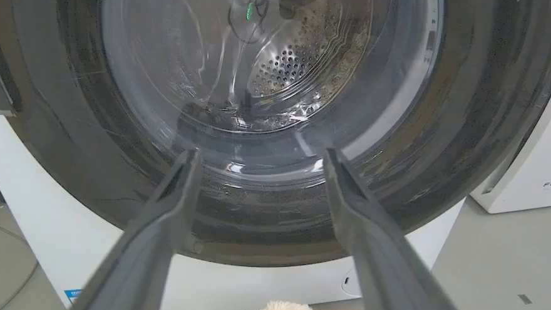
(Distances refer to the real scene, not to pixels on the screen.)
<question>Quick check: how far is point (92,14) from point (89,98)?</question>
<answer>7.5cm</answer>
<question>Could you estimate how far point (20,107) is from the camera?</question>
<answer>25.1cm</answer>
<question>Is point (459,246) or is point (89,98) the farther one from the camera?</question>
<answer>Point (459,246)</answer>
